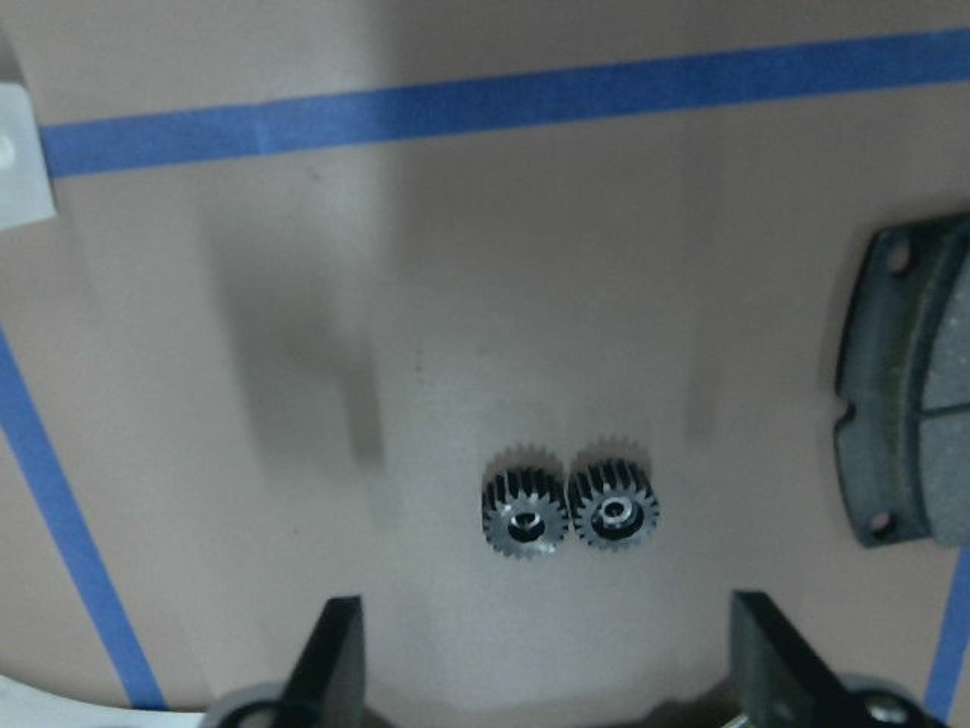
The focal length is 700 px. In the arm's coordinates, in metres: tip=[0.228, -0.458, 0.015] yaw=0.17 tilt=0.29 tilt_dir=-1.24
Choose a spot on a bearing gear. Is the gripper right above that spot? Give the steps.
Bearing gear: pixel (614, 507)
Going straight down, the gripper lands at: (533, 557)
Offset right in the image ~ 0.021 m
Offset up in the image ~ 0.013 m
Image right, in the arm's axes = (cos(yaw), sin(yaw)) = (cos(0.17), sin(0.17)) = (0.986, 0.169)
Image up, in the arm's axes = (-sin(yaw), cos(yaw)) = (-0.169, 0.986)
Move = offset right * image right + offset up * image up = 0.021 * (0.986, 0.169) + 0.013 * (-0.169, 0.986) = (0.019, 0.016) m
Target = tip + move = (0.228, -0.458) + (0.019, 0.016) = (0.247, -0.442) m
Length of the move = sqrt(0.019**2 + 0.016**2) = 0.025 m
Lined up (within 0.02 m)? 0.025 >= 0.02, so no
